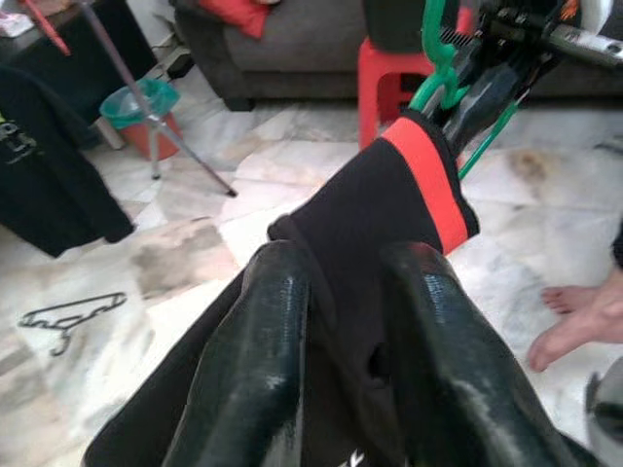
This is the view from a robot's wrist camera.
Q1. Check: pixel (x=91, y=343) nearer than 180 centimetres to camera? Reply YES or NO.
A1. YES

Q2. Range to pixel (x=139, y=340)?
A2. 109.9 centimetres

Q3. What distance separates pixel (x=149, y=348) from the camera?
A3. 107.4 centimetres

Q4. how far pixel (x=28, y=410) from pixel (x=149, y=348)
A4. 34.4 centimetres

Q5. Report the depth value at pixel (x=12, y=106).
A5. 86.6 centimetres

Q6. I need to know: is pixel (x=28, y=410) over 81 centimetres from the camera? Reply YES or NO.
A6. YES

